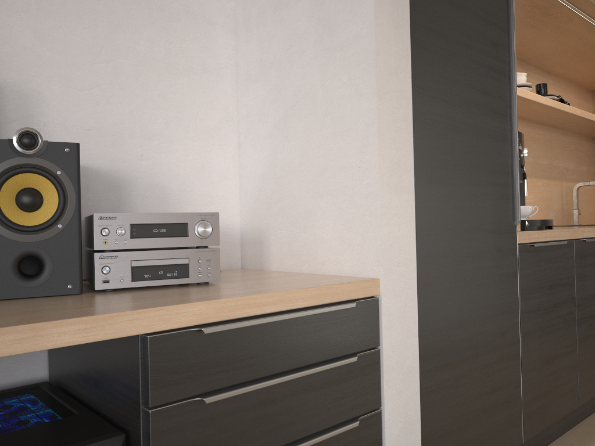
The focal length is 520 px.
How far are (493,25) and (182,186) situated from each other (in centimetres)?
115

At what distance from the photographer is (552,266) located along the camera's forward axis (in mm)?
1984

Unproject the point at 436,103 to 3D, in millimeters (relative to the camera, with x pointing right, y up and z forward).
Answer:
(399, 344, 1479)

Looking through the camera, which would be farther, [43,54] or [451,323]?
[451,323]

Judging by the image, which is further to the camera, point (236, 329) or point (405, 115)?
point (405, 115)

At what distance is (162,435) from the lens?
2.93 feet

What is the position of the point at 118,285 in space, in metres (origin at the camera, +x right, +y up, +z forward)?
(-0.40, -0.14, 1.14)

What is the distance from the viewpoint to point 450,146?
59.9 inches

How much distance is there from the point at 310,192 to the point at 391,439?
2.26ft

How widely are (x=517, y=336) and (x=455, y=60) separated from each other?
953 millimetres

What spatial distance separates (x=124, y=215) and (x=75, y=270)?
0.16 m

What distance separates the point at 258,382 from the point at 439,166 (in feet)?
2.70

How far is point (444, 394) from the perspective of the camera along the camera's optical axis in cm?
147

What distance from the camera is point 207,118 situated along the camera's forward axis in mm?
1662

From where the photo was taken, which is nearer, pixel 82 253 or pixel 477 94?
pixel 82 253

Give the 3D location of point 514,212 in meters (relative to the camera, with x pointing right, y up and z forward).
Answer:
(0.75, 0.04, 1.78)

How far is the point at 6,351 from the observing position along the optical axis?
737mm

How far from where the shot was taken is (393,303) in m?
1.32

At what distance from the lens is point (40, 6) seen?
4.38ft

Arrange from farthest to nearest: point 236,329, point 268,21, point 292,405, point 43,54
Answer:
point 268,21
point 43,54
point 292,405
point 236,329

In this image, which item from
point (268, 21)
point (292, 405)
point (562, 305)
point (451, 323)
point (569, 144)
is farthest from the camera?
point (569, 144)

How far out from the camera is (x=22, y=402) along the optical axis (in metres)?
1.10

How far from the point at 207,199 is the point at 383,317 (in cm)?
70
